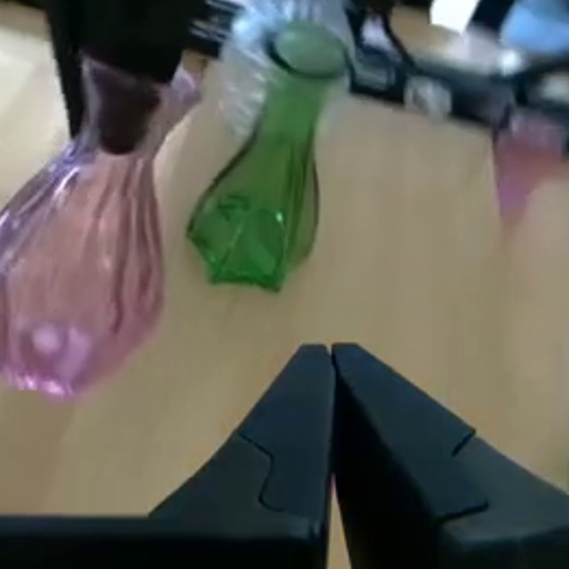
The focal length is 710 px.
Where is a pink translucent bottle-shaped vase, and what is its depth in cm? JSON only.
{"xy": [66, 267], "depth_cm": 21.5}
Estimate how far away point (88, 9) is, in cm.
20.3
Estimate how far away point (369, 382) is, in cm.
9.0
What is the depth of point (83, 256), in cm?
21.6
